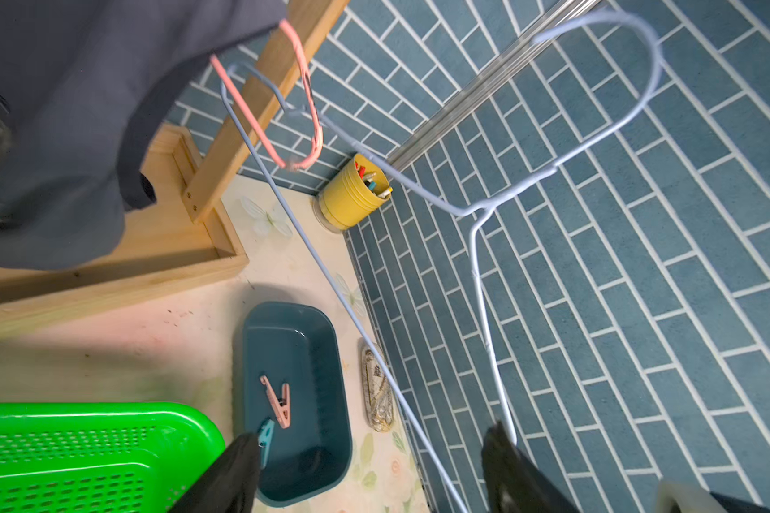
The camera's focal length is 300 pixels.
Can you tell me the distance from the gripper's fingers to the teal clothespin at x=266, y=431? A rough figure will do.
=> Distance is 16 inches.
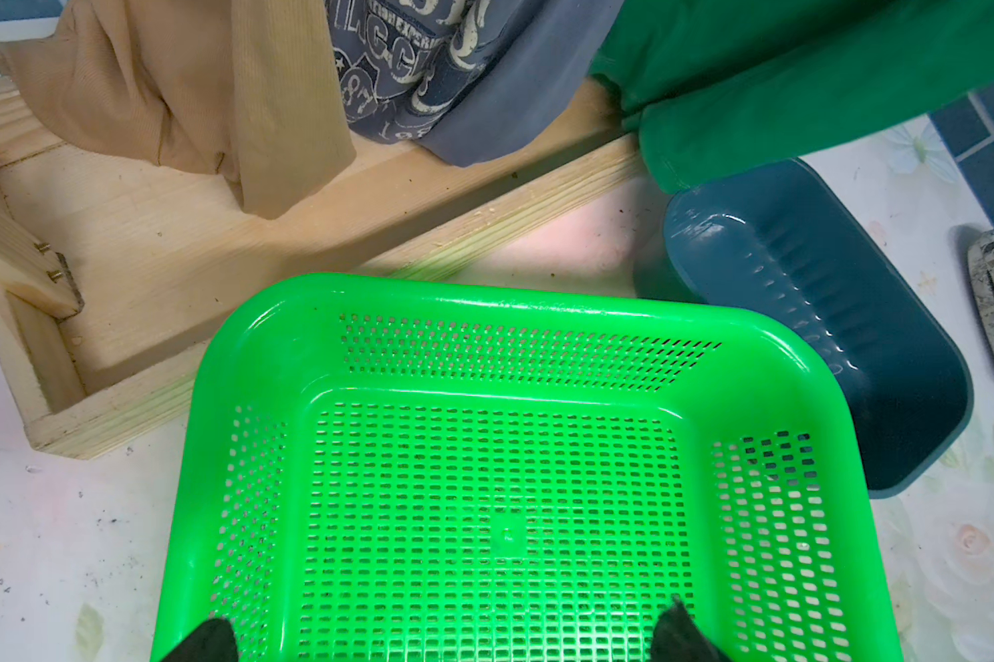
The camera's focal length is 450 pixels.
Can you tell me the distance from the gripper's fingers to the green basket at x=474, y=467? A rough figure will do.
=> Distance is 9 inches.
